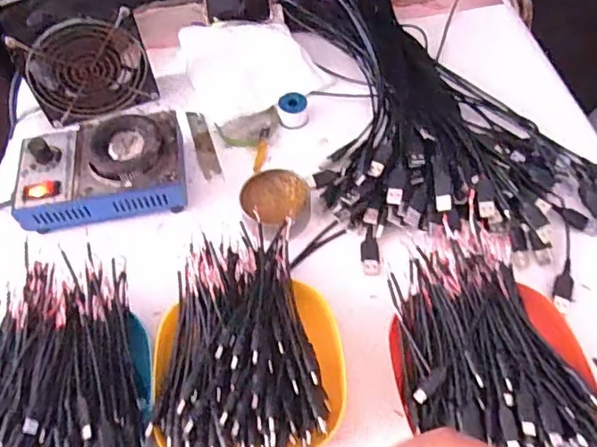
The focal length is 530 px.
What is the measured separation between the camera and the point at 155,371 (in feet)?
1.269

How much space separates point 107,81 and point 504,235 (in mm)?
415

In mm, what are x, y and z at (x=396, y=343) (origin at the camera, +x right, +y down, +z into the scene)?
(72, 89, 393)

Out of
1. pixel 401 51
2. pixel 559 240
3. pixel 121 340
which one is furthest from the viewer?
pixel 401 51

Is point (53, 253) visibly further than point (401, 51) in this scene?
No

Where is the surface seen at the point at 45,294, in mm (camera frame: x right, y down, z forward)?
(-197, 55, 413)

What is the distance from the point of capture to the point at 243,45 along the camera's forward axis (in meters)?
0.598

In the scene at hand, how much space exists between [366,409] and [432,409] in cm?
5.6

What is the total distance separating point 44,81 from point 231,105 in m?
0.185

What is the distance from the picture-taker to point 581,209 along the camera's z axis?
0.471 m

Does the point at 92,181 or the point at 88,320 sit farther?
the point at 92,181

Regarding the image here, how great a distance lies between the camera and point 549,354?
0.368m

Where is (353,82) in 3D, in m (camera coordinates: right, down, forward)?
(0.060, -0.153, 0.579)

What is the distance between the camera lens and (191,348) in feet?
1.267

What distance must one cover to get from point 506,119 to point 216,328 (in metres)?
0.350

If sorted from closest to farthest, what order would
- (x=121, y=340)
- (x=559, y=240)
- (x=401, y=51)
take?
(x=121, y=340), (x=559, y=240), (x=401, y=51)

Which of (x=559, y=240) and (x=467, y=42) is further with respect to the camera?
(x=467, y=42)

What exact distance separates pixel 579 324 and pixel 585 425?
4.31 inches

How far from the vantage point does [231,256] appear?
0.420m

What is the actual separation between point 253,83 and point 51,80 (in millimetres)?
203

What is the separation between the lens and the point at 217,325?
0.386 m

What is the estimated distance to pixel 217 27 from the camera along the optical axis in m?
0.608

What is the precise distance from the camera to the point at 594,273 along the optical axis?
44.5cm
